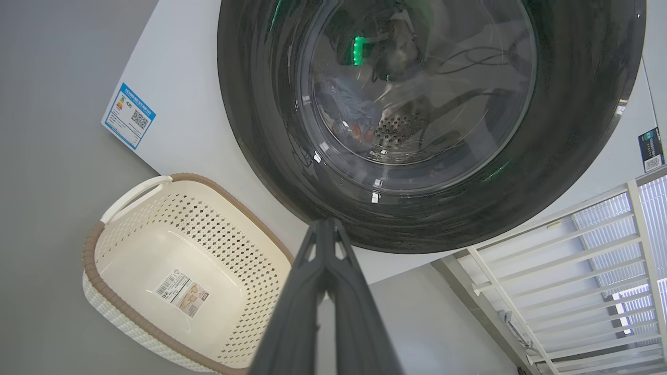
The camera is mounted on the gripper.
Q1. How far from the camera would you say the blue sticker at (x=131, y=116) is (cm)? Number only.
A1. 39.6

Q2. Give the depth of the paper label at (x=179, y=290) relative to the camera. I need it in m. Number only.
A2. 0.405

